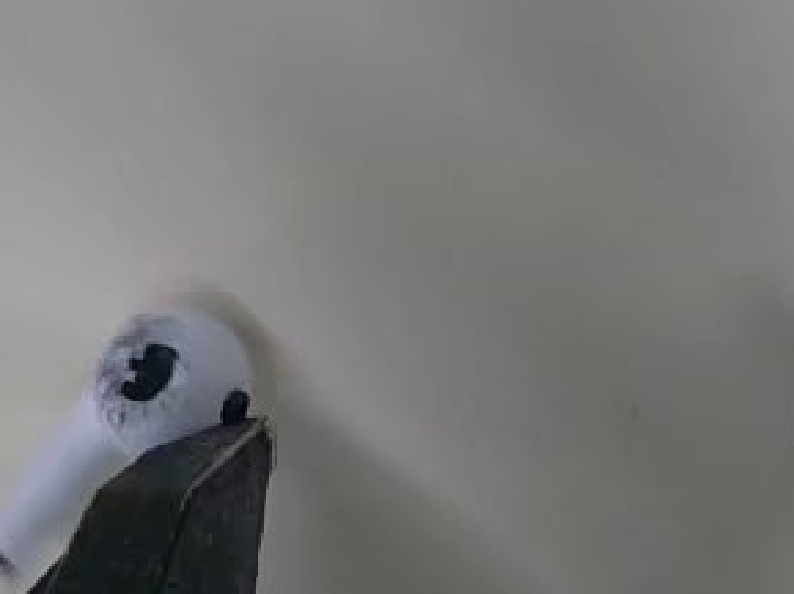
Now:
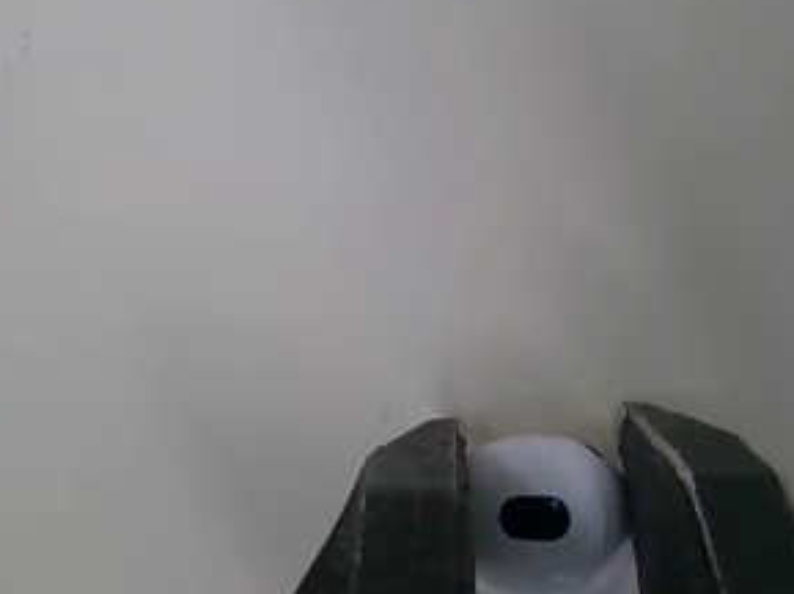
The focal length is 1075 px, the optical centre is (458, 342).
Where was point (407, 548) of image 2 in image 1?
on the gripper
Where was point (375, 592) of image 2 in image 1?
on the gripper
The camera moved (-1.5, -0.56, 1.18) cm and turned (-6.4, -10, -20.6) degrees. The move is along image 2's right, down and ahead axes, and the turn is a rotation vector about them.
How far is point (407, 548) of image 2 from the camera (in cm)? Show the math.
Same point in image 1: it moves with the camera, so can't triangulate
Depth by eye ≈ 7.4 cm
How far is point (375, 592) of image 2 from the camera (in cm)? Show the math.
Same point in image 1: it moves with the camera, so can't triangulate
Depth by eye ≈ 7.2 cm
